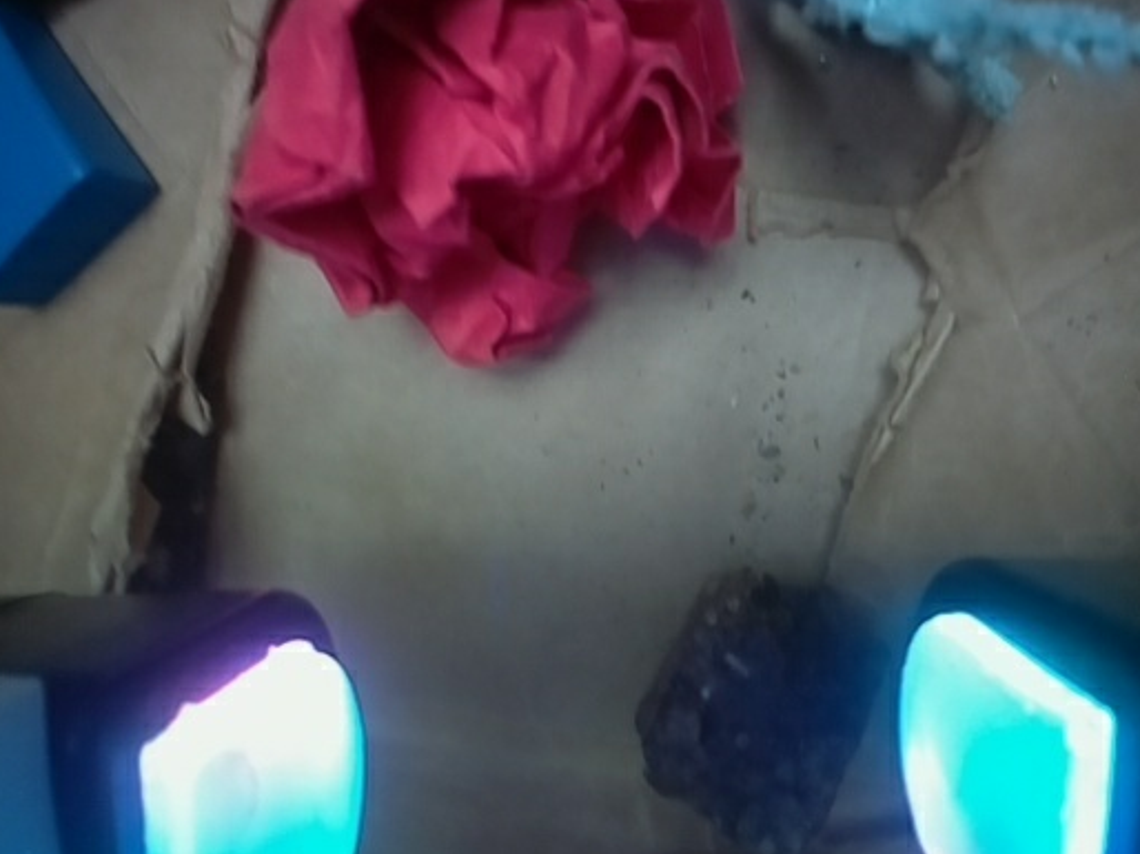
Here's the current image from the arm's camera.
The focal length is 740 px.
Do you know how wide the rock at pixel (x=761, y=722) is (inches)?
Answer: about 1.1 inches
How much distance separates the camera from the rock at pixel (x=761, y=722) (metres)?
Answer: about 0.097 metres
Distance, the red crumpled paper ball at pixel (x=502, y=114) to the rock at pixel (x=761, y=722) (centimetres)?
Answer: about 8.3 centimetres
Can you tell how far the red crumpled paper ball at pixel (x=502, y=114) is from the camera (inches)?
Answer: about 2.7 inches
